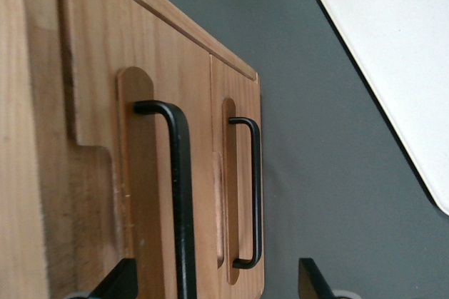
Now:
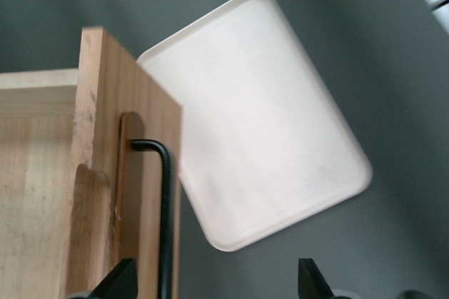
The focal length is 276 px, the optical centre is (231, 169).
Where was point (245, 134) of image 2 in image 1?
out of view
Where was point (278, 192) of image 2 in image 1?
out of view
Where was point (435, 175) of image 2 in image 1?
out of view
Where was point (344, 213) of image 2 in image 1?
out of view
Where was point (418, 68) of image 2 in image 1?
out of view
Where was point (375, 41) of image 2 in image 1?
out of view
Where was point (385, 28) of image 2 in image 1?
out of view
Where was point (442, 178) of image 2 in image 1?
out of view
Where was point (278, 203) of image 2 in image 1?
out of view
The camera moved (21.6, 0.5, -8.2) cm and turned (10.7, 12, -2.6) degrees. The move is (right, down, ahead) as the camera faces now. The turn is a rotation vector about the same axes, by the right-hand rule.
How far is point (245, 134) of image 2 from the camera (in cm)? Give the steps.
Match in image 1: out of view, so can't triangulate
Depth by eye: about 46.4 cm
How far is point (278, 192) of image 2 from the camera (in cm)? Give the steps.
Match in image 1: out of view, so can't triangulate
Depth by eye: about 44.5 cm
